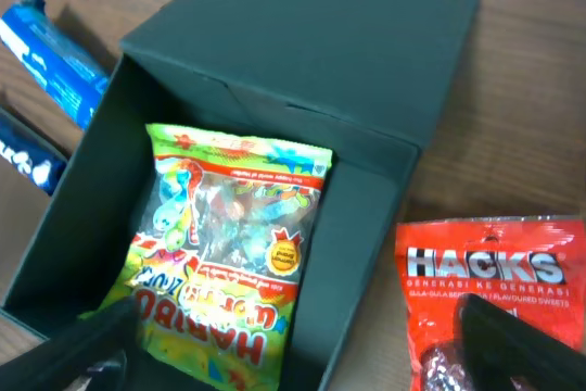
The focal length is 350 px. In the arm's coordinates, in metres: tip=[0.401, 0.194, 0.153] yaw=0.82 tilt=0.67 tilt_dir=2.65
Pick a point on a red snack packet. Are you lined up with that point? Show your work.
Red snack packet: pixel (516, 260)
Spot straight below the gripper: (340, 291)
Gap right in the picture ≈ 0.109 m
Gap up in the picture ≈ 0.021 m
Picture right, in the arm's axes = (cos(yaw), sin(yaw)) = (cos(0.82), sin(0.82)) = (0.682, 0.731)
Picture up, in the arm's axes = (-sin(yaw), cos(yaw)) = (-0.731, 0.682)
Move = gap right · picture right + gap up · picture up = 0.109 · (0.682, 0.731) + 0.021 · (-0.731, 0.682) = (0.059, 0.094) m
Goal = tip + move = (0.401, 0.194) + (0.059, 0.094) = (0.460, 0.288) m
Distance to move = √(0.059² + 0.094²) = 0.111 m
Lined up (within 0.02 m)? 0.111 ≥ 0.02, so no
